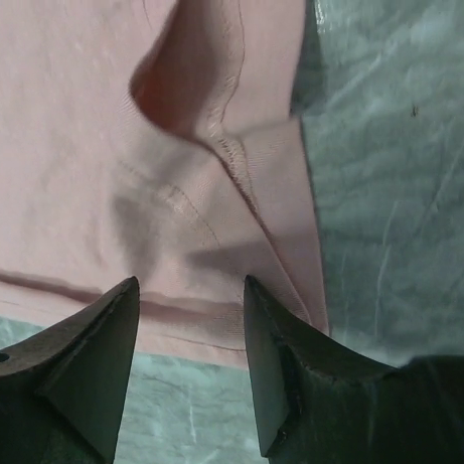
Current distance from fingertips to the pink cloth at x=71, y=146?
78 millimetres

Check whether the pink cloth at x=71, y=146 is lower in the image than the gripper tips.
no

